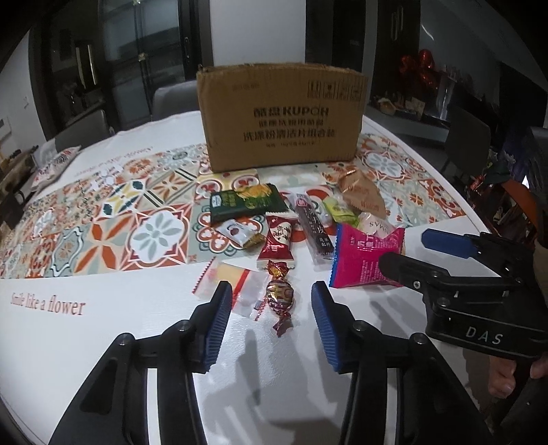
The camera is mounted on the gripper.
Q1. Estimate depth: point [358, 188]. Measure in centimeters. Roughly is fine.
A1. ~22 cm.

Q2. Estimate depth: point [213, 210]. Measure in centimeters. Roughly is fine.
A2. ~23 cm.

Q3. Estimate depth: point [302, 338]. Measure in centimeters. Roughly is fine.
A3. ~15 cm.

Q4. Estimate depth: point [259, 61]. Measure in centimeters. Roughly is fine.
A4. ~101 cm.

